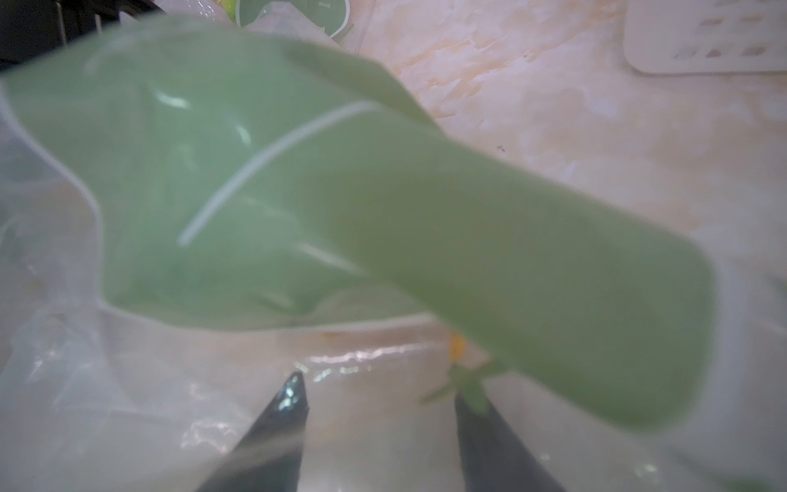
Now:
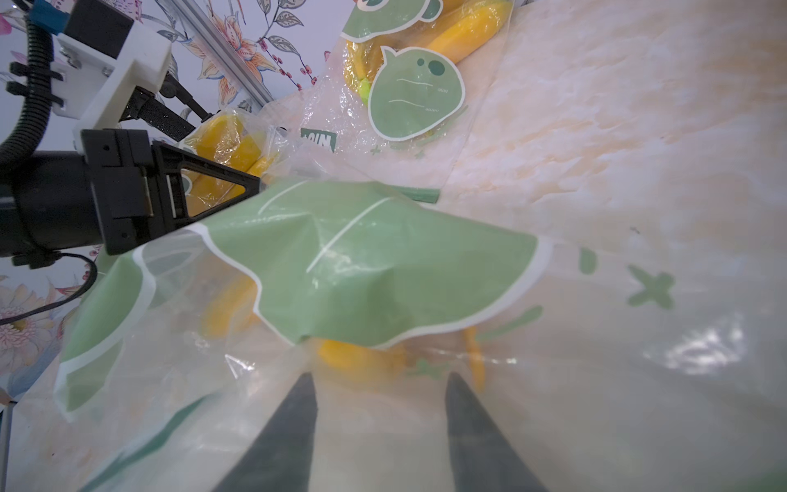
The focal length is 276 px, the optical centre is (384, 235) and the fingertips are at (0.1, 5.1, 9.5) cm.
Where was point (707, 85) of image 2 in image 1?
[561, 2]
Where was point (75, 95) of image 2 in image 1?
out of view
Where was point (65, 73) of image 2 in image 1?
out of view
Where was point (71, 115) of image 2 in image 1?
out of view
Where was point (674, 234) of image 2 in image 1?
[529, 148]
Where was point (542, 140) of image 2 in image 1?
[426, 63]
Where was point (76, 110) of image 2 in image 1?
out of view
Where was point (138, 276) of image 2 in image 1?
out of view
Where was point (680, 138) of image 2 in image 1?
[538, 56]
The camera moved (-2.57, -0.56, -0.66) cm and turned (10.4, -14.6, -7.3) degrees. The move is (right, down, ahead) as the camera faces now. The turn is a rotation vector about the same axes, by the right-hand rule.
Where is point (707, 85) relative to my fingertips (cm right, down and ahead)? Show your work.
Same point in image 1: (561, 2)
Lens distortion: small
Corrected for the turn = (561, 2) rotated by (-10.4, 14.6, 7.3) degrees = (677, 66)
Parallax in x = 677 - 707 = -30 px
Pixels from centre = 677 - 384 = 293 px
Depth = (focal length * move right - pixels from centre * move ahead) / parallax = (276 * (-2.57) - 293 * (-0.66)) / (-30) = (-709.32 - (-193.38)) / (-30) = -515.94 / (-30) = 17.2 cm
Right of the camera ~ 20.3 cm
Down from the camera ~ -8.7 cm
From the fingertips = (right, down, depth) - fingertips = (20.3, -8.7, 17.2) - (0.1, 5.1, 9.5) = (20.2, -13.8, 7.7) cm
Would closing now pinch that exact spot? no
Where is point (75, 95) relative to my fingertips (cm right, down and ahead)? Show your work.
Same point in image 1: out of view, so can't triangulate
Depth by eye ~ 17.2 cm
Right of the camera ~ -19.4 cm
Down from the camera ~ -8.2 cm
From the fingertips = (right, down, depth) - fingertips = (-19.4, -8.2, 17.2) - (0.1, 5.1, 9.5) = (-19.5, -13.3, 7.7) cm
Would closing now pinch that exact spot? no
